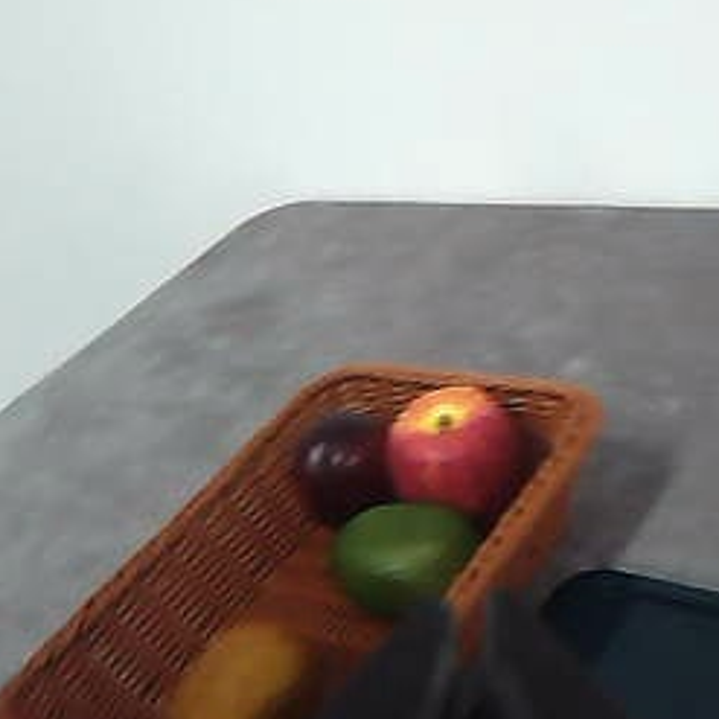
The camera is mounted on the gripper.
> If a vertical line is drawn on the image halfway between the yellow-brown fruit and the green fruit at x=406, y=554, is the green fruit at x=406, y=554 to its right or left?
right
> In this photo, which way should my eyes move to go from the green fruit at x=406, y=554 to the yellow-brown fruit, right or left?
left
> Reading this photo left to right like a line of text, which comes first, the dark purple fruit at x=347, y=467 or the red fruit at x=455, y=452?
the dark purple fruit
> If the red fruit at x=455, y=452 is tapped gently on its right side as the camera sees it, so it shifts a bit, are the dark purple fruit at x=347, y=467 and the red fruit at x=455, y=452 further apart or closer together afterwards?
closer together
